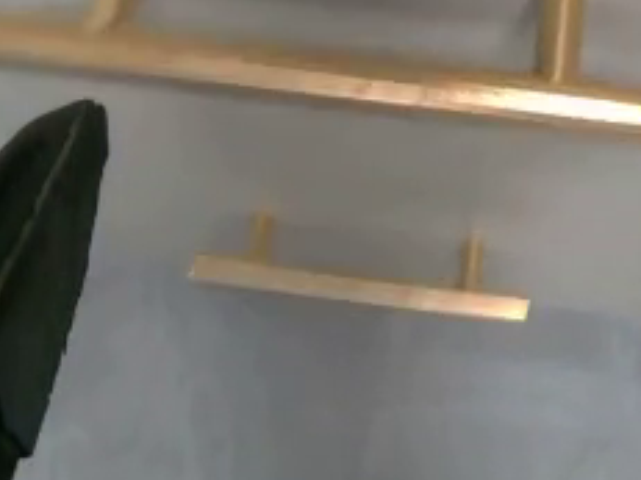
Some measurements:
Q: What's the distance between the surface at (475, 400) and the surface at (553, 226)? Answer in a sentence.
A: Taking depth into account, the surface at (475, 400) and the surface at (553, 226) are 244mm apart.
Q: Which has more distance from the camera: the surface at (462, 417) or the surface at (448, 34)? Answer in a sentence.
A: Of the surface at (448, 34) and the surface at (462, 417), the camera is farther from the surface at (462, 417).
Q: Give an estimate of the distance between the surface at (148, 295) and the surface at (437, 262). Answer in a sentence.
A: The straight-line distance between the surface at (148, 295) and the surface at (437, 262) is 260mm.
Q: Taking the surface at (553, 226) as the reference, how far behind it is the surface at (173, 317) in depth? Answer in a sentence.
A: The distance from the camera to the surface at (173, 317) minus the distance to the surface at (553, 226) comes out to 259mm.
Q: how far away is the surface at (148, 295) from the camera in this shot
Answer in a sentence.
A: Seen from the camera, the surface at (148, 295) lies at a depth of 624mm.
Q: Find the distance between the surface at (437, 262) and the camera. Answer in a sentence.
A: Relative to the camera, the surface at (437, 262) sits at a depth of 427mm.
